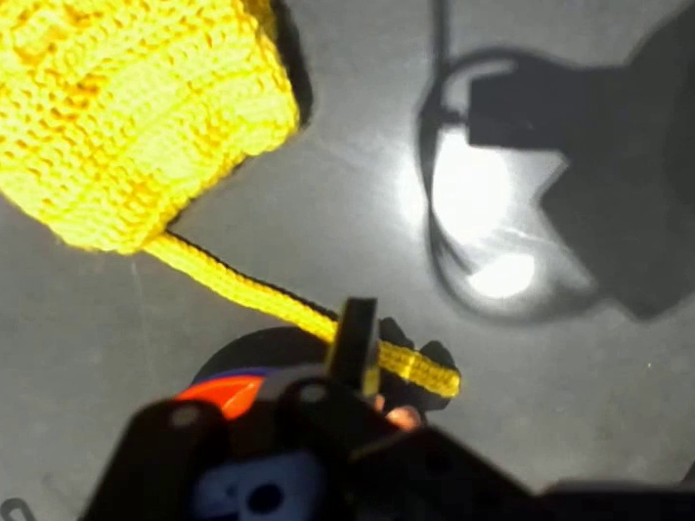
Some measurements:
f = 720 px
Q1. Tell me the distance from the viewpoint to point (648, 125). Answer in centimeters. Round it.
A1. 32cm

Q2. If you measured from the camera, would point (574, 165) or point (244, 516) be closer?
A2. point (244, 516)

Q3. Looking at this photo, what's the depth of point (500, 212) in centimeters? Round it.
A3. 35cm

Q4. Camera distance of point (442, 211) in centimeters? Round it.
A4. 35cm

